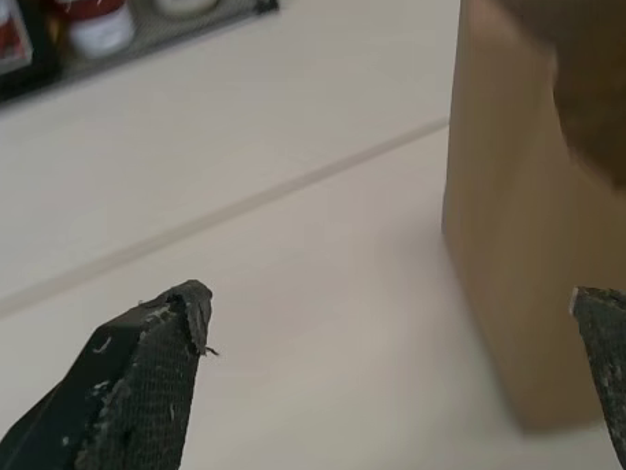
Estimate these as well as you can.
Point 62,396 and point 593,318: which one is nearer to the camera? point 62,396
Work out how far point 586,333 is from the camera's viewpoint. roughly 9 centimetres
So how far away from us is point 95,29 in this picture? roughly 46 centimetres
